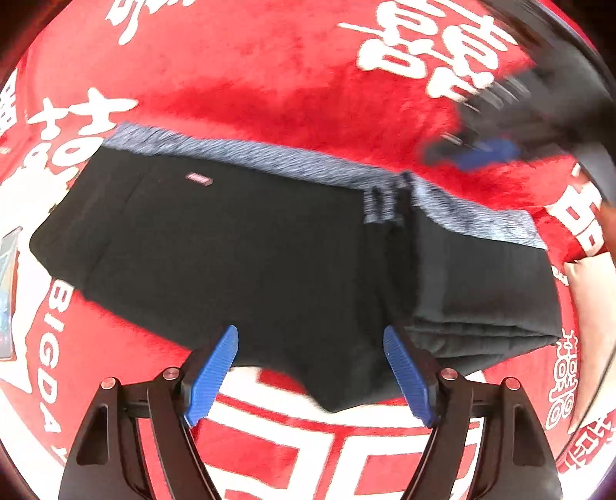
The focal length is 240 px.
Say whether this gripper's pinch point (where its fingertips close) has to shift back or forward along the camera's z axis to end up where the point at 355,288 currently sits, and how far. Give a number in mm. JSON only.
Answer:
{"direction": "forward", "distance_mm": 25}

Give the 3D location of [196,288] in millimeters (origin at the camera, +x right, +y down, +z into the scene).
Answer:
(-76, 18, 147)

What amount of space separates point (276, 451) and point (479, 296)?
181mm

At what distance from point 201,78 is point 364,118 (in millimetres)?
188

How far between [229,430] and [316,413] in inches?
2.50

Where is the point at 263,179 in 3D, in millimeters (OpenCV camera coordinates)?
(-40, -71, 192)

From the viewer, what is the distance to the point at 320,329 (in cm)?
14.5

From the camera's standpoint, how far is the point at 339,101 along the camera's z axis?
202 millimetres

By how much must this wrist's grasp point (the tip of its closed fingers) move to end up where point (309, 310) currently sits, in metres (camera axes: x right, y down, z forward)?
(0.000, -0.004, 0.020)

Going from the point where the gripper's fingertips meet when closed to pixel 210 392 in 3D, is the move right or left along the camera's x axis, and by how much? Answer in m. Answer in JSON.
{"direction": "left", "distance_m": 0.037}

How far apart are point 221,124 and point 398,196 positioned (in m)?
0.225

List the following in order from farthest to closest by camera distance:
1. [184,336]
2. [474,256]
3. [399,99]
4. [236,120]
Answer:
1. [236,120]
2. [399,99]
3. [474,256]
4. [184,336]

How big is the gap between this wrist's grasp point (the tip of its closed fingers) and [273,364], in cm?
3.9

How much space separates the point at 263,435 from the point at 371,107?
0.303 metres

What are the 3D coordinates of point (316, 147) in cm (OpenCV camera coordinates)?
(0.7, -13.8, 26.3)

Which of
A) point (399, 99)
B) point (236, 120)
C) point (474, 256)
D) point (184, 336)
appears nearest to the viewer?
point (184, 336)

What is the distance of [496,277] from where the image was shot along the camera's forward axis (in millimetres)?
151

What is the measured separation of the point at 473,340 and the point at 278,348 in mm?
136

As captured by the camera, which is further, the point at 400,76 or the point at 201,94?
the point at 201,94

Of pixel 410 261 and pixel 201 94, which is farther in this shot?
pixel 201 94

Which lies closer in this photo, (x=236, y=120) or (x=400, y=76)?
(x=400, y=76)

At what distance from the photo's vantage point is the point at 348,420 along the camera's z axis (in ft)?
0.445

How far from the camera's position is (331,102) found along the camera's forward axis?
0.204 meters

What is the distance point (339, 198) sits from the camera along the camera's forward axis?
193 mm

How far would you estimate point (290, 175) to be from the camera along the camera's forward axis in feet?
0.630

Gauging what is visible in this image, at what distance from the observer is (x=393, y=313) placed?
0.139m

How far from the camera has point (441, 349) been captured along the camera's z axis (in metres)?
0.134
